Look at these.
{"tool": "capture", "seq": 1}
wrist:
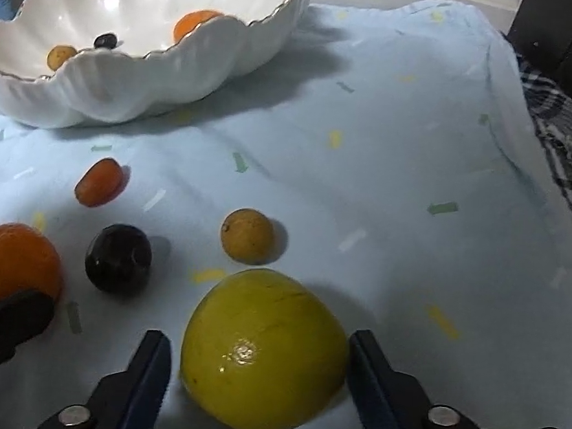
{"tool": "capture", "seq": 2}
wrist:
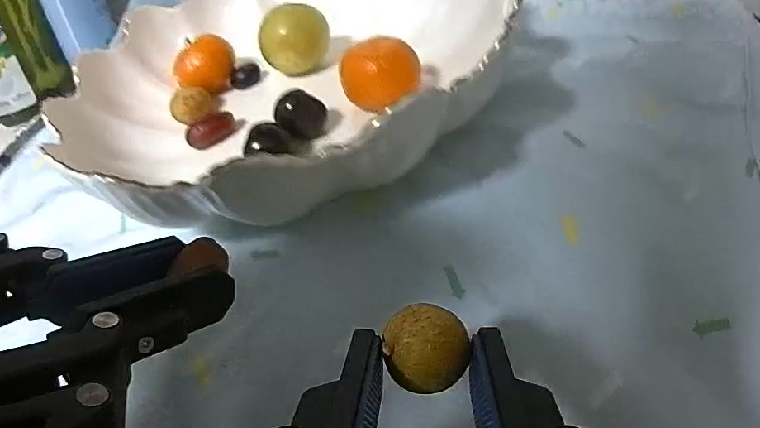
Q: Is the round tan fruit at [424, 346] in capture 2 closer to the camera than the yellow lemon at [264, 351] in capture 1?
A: No
